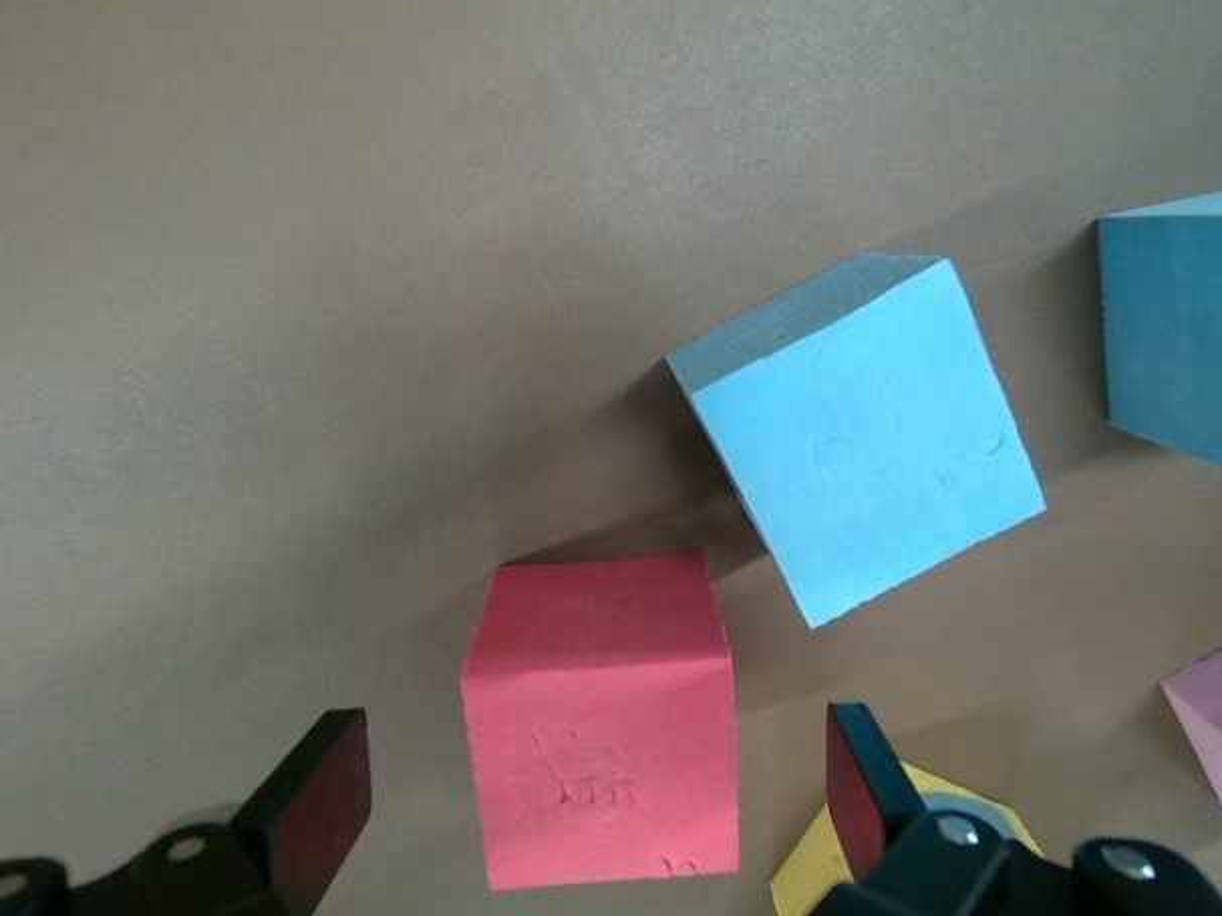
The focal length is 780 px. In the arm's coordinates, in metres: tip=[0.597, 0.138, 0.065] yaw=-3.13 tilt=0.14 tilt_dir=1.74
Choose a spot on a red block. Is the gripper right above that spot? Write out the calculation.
Red block: at (598, 743)
Where the gripper would land: (599, 687)
Offset right in the picture ≈ -0.001 m
Offset up in the picture ≈ -0.014 m
Picture right, in the arm's axes = (cos(yaw), sin(yaw)) = (cos(-3.13), sin(-3.13)) = (-1.000, -0.012)
Picture up, in the arm's axes = (-sin(yaw), cos(yaw)) = (0.012, -1.000)
Move = offset right × picture right + offset up × picture up = -0.001 × (-1.000, -0.012) + (-0.014) × (0.012, -1.000) = (0.001, 0.014) m
Goal = tip + move = (0.597, 0.138) + (0.001, 0.014) = (0.598, 0.152) m
Length of the move = √(0.001² + 0.014²) = 0.014 m
Lined up (within 0.02 m)? 0.014 < 0.02, so yes
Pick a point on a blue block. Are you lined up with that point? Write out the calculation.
Blue block: at (866, 466)
Where the gripper would land: (599, 687)
Offset right in the picture ≈ 0.058 m
Offset up in the picture ≈ 0.051 m
Picture right, in the arm's axes = (cos(yaw), sin(yaw)) = (cos(-3.13), sin(-3.13)) = (-1.000, -0.012)
Picture up, in the arm's axes = (-sin(yaw), cos(yaw)) = (0.012, -1.000)
Move = offset right × picture right + offset up × picture up = 0.058 × (-1.000, -0.012) + 0.051 × (0.012, -1.000) = (-0.057, -0.052) m
Goal = tip + move = (0.597, 0.138) + (-0.057, -0.052) = (0.540, 0.086) m
Length of the move = √((-0.057)² + (-0.052)²) = 0.077 m
Lined up (within 0.02 m)? 0.077 ≥ 0.02, so no
